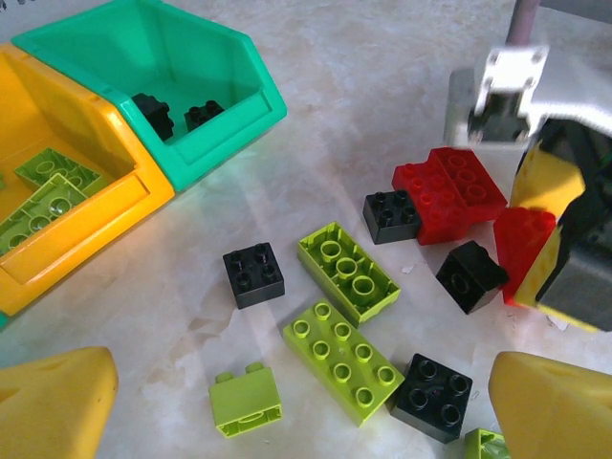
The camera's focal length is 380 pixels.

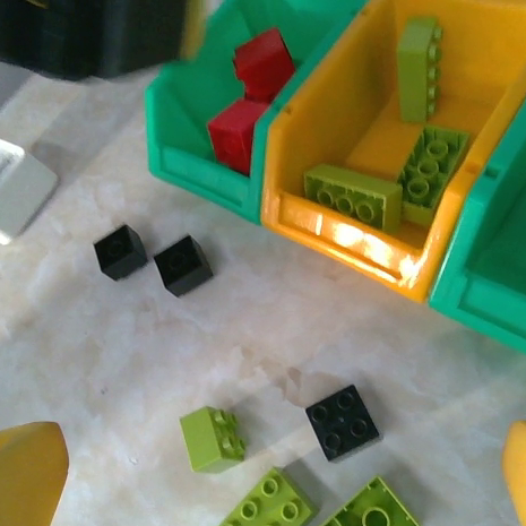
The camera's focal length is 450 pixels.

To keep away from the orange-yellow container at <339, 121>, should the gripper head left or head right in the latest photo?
Left.

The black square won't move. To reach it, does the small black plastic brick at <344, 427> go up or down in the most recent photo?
Up.

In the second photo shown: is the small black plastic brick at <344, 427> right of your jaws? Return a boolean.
True

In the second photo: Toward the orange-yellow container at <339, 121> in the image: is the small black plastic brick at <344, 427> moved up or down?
Up.

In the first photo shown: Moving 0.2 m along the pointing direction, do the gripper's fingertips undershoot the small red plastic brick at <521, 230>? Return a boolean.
False

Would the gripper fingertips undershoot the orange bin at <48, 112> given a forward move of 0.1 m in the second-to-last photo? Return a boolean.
True

